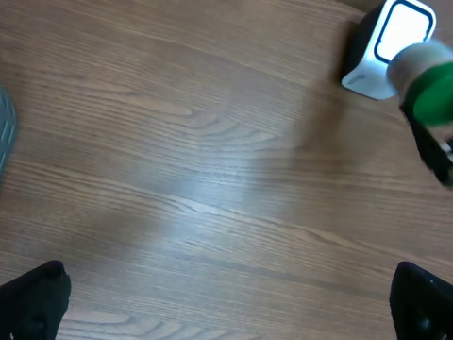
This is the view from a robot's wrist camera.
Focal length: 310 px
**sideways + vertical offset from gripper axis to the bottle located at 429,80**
20.7 centimetres right / 2.1 centimetres up.

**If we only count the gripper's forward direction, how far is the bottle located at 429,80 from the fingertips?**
Approximately 23.7 centimetres.

